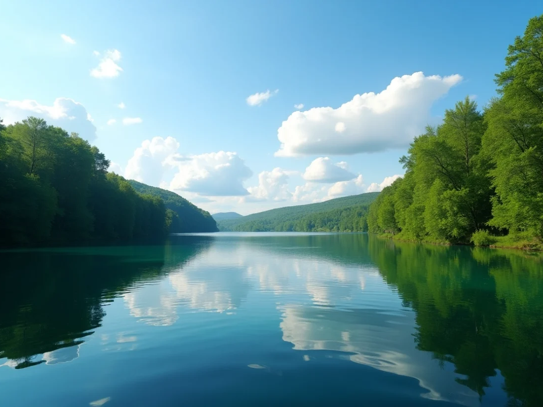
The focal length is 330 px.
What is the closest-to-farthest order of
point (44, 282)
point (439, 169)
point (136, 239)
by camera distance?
point (44, 282) → point (439, 169) → point (136, 239)

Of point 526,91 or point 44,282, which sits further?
point 526,91

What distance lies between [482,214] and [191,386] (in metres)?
46.2

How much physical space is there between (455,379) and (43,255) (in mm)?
35776

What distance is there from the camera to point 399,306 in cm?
1194

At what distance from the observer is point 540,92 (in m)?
31.1

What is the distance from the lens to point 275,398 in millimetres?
5362

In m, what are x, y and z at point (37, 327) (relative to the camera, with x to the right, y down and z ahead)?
(-6.55, 3.48, 9.18)

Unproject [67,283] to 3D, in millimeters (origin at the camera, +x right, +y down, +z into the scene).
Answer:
(-10205, 4014, 16422)

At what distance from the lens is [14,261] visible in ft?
82.9

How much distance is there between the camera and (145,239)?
7518cm

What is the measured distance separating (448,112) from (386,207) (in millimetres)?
35922

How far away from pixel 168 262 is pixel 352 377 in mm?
22859

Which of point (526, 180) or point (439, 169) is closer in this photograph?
point (526, 180)

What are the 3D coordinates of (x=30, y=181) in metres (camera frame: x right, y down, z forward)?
(-31.20, -2.88, 42.46)

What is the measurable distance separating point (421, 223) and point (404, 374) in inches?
1902

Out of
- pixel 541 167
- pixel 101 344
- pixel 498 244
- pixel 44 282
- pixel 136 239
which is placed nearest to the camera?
pixel 101 344

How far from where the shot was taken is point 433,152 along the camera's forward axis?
143 ft

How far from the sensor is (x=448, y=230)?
41.6 meters

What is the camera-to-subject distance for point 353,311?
1149 centimetres

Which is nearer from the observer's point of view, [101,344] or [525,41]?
[101,344]

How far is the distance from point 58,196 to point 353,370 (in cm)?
6152

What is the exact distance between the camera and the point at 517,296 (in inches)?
515
